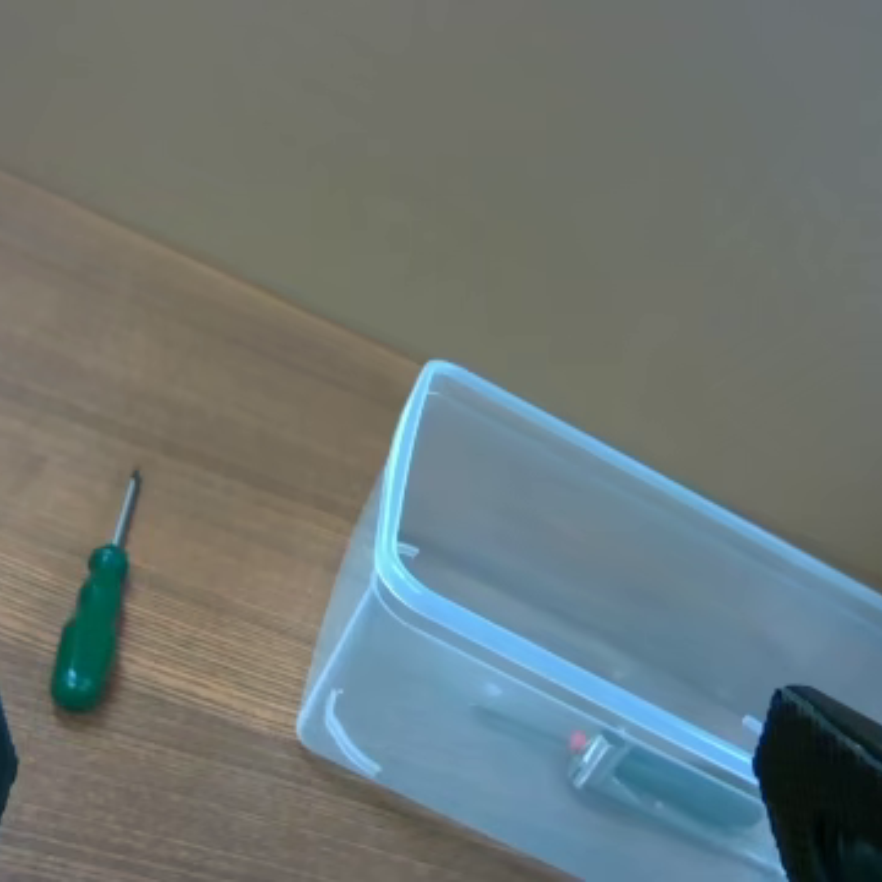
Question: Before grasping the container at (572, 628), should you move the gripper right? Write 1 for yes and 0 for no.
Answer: 1

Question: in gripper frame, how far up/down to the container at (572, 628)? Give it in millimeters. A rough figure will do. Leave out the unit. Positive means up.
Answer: -212

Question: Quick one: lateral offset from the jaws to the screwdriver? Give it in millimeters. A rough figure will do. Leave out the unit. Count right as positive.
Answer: -104

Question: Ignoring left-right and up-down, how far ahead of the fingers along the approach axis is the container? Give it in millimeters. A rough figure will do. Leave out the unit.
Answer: 278

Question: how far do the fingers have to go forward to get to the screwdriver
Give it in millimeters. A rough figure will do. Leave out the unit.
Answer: 141

